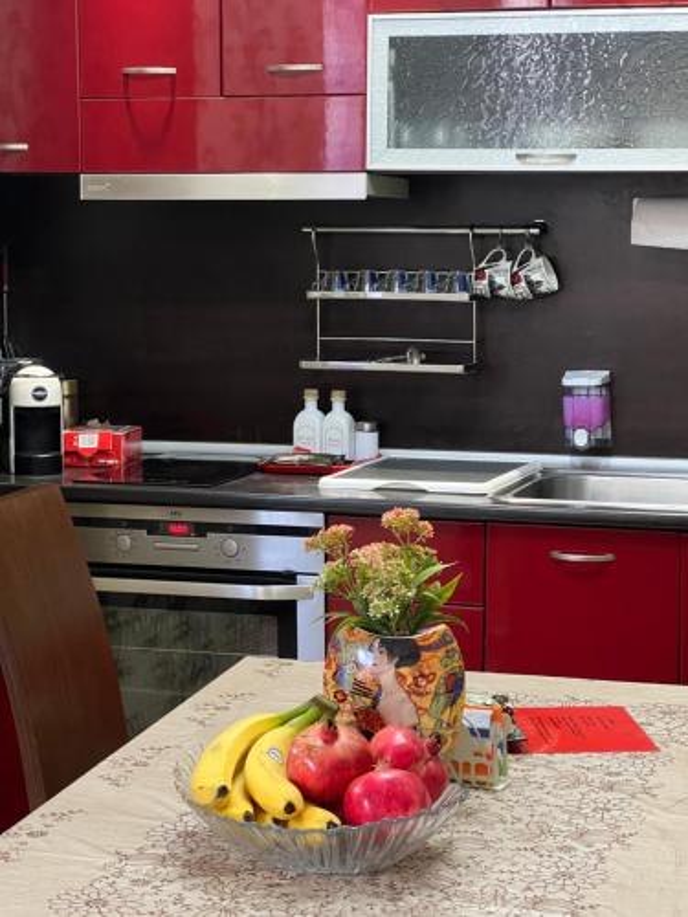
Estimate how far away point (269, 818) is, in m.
1.677
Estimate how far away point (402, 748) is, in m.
1.710
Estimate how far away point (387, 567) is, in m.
1.894
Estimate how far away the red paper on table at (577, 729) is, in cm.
217.9
